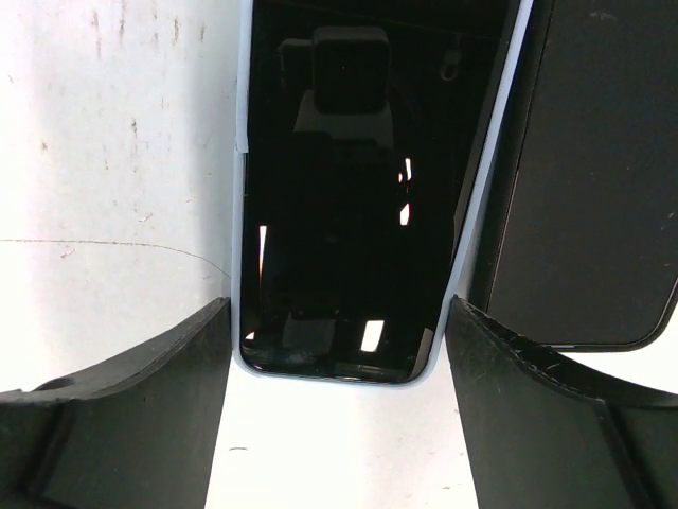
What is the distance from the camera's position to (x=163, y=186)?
0.14 metres

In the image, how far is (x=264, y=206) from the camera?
12.5 centimetres

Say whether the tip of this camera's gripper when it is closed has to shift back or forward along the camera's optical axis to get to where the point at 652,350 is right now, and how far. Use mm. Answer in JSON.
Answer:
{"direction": "forward", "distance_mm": 30}

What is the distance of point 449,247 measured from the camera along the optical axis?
13.2cm

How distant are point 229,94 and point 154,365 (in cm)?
8.3

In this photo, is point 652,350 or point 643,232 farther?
point 652,350

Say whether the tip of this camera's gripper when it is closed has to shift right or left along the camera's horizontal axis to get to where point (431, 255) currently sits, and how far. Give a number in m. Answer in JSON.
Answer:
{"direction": "right", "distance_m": 0.029}

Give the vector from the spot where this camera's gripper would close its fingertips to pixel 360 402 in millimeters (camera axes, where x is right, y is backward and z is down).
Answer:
(9, -29, 45)

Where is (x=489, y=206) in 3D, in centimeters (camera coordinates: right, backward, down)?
(4.9, -14.0, -1.7)

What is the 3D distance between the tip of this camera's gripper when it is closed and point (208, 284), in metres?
0.05

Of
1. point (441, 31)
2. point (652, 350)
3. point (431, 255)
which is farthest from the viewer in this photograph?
point (652, 350)

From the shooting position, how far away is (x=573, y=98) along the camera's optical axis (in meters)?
0.12

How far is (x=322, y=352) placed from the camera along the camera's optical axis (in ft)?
0.47

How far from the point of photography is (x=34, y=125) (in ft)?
0.41

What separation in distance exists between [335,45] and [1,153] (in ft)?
0.35

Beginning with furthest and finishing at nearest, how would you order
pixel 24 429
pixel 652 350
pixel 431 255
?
pixel 652 350 → pixel 431 255 → pixel 24 429

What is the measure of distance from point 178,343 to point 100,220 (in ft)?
0.23

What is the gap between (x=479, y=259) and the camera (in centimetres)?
14.7

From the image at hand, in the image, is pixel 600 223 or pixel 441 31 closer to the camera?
pixel 441 31

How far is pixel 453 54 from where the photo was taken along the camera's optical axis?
0.364 feet

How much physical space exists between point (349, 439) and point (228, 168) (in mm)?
129

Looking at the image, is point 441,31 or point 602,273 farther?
point 602,273

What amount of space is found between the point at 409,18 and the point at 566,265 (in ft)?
0.33

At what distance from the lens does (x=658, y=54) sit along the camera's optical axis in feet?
0.40

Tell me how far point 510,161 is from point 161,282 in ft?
0.41

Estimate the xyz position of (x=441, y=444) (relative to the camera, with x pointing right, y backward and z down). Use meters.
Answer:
(0.023, -0.098, 0.045)

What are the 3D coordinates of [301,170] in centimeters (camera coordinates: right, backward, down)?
(-1.2, -12.1, -2.6)
